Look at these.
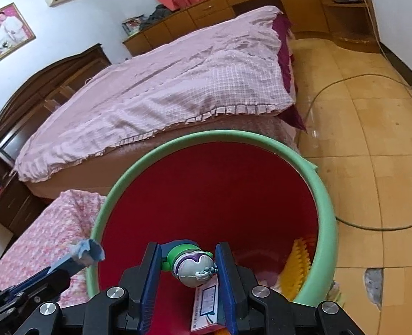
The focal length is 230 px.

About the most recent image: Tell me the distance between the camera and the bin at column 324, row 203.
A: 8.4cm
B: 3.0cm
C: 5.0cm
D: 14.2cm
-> D
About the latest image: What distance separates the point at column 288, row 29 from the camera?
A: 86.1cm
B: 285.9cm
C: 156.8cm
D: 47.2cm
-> C
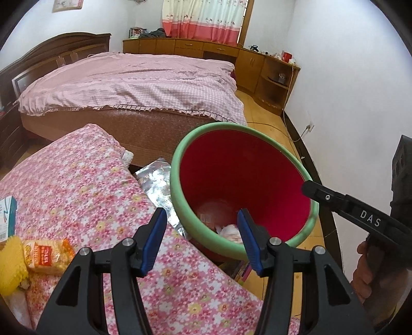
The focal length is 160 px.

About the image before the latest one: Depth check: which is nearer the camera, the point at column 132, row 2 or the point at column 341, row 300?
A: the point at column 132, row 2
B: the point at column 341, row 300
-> B
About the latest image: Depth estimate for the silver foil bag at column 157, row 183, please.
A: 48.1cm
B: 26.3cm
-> A
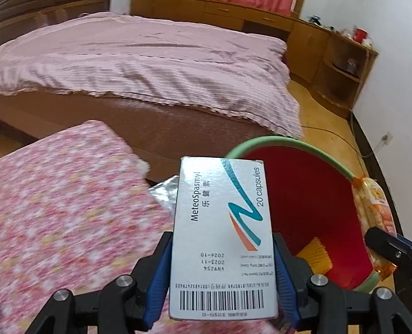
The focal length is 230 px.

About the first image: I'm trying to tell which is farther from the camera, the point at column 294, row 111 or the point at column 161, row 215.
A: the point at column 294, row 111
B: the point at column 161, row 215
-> A
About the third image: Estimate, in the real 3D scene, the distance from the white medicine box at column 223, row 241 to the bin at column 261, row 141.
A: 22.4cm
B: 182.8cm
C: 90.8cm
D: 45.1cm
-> A
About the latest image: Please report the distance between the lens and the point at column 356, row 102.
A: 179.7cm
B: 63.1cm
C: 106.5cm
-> A
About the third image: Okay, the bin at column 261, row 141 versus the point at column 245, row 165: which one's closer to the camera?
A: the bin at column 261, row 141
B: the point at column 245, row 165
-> B
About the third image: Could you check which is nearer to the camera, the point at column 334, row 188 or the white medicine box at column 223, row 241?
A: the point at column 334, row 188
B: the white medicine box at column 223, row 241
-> B
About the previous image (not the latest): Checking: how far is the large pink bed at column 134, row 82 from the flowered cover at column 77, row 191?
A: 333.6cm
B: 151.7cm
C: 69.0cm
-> C
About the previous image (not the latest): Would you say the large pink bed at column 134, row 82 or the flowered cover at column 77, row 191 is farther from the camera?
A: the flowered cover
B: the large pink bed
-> B
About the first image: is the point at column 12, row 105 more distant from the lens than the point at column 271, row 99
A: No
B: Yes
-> B
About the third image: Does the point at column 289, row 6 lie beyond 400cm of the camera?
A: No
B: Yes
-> A
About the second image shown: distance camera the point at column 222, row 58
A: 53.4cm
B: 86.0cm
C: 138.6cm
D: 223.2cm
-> D
